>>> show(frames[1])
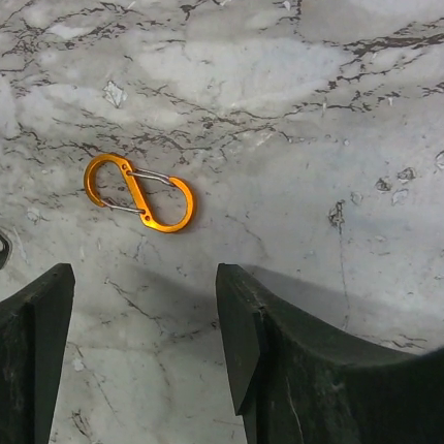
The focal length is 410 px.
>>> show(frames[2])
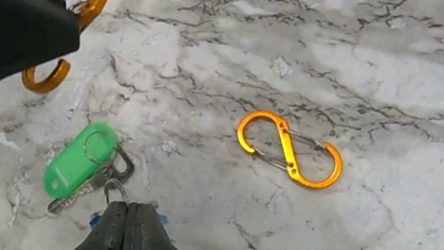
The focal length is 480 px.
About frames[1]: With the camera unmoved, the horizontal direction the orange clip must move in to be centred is right.
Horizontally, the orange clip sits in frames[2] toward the right.
